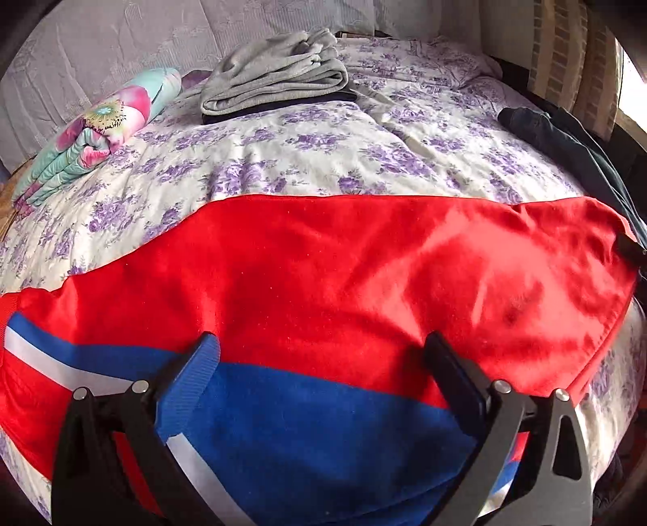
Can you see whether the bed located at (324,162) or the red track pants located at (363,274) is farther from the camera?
the bed
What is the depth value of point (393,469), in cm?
6.8 cm
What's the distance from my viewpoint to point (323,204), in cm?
14.8 cm
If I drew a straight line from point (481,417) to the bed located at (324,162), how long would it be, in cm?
21.0 cm
